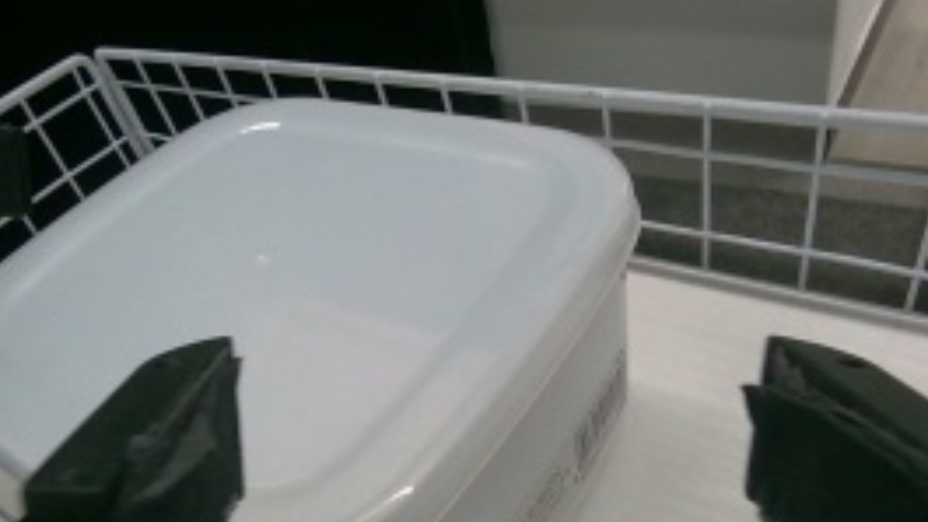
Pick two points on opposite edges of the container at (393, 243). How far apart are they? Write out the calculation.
Real size ≈ 13.0 cm
Edge pixels: (127, 176), (573, 508)
Size in the image = sqrt((573 - 127)^2 + (508 - 176)^2) = 556 px
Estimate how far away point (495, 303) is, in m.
0.125
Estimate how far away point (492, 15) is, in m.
1.656
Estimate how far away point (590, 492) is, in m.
0.166
